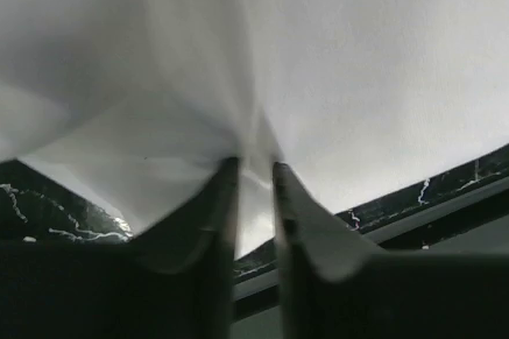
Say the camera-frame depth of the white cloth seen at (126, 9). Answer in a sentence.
It's about 0.114 m away.

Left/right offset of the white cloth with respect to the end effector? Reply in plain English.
0.032 m to the left to line up with the white cloth.

